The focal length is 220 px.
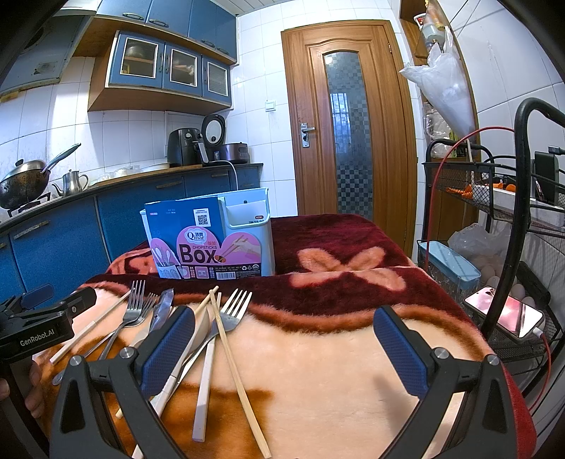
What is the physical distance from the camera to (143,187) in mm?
727

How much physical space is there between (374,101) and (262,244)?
1.419 m

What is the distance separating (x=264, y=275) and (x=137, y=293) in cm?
17.7

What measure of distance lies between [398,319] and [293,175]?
5.086 ft

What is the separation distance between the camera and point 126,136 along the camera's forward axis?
3.208 feet

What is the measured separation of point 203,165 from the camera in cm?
107.2

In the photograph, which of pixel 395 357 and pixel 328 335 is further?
pixel 328 335

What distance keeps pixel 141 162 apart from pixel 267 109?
3.244ft

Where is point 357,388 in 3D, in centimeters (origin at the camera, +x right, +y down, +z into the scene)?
(4.9, 9.5, 11.5)

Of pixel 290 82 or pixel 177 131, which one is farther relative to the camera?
pixel 290 82

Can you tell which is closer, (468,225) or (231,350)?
(231,350)

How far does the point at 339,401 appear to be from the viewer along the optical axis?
10.7 centimetres

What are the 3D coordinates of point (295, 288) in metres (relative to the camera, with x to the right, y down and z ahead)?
(0.015, 0.050, 0.246)

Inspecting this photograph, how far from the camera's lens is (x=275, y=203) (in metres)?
1.669

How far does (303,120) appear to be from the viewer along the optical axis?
1.333 metres

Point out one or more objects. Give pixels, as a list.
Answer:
- phone (505, 313)
- wire rack (507, 342)

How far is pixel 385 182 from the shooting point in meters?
1.298

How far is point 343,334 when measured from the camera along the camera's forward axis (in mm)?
168
